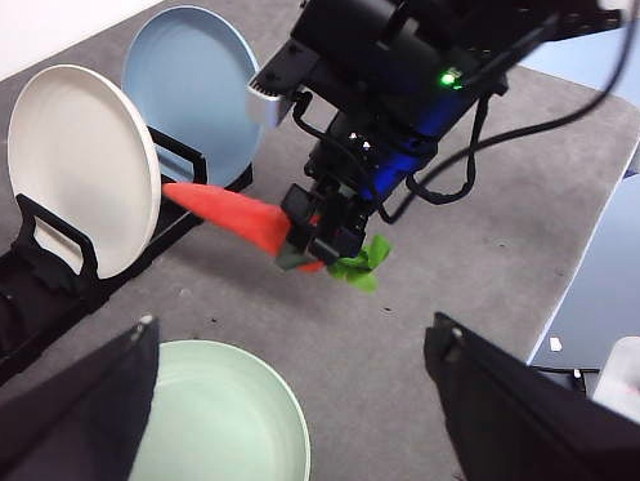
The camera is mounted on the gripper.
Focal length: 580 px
Is the plate at x=215, y=454 nearer to the camera than pixel x=524, y=387, or the other way round? -> pixel x=524, y=387
Estimate depth: pixel x=292, y=81. Answer in inches. A rough figure will do. Spell it out. -> fourteen inches
What is the depth value of pixel x=577, y=156? Answer in inches. A rough figure will do. Spell it out. -> twenty-nine inches
